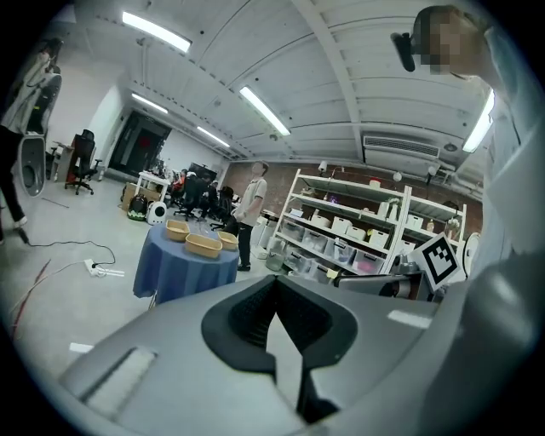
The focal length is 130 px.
pixel column 219, row 157 depth from viewpoint ... 17.0 ft
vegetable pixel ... not found
point-to-point distance pixel column 316, row 169–the person located at column 250, row 209 ... 7.6 ft
farther from camera (pixel column 187, row 144 vs the blue-draped round table) ... pixel column 187, row 144
